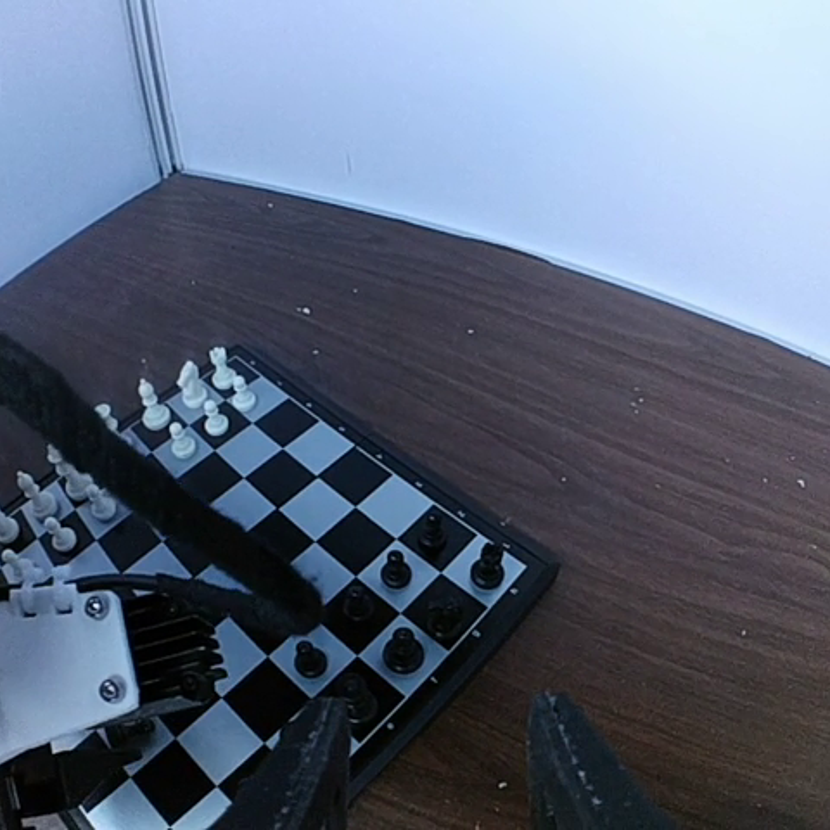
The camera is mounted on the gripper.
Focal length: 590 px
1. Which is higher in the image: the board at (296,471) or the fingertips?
the board at (296,471)
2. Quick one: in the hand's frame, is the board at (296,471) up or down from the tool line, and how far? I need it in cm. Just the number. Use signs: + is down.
8.5
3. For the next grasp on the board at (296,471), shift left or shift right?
left
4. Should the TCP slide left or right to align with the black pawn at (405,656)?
left
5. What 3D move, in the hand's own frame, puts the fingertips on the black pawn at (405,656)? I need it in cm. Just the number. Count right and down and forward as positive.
-1.4, 12.5, 13.2
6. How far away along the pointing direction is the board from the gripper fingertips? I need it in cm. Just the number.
23.9
